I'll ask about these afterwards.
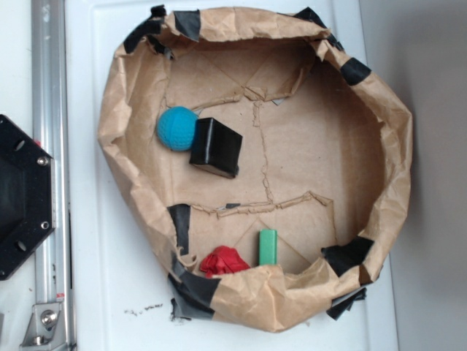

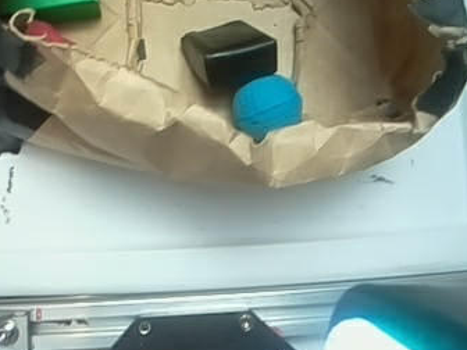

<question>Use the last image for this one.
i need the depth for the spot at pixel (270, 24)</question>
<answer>~0.319 metres</answer>
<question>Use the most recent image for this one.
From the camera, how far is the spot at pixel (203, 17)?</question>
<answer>~0.310 metres</answer>
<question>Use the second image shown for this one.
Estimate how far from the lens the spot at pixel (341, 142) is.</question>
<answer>~0.213 metres</answer>
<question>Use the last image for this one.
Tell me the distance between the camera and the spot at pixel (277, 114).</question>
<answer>~0.278 metres</answer>
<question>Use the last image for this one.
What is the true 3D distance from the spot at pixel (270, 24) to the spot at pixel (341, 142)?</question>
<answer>~0.139 metres</answer>
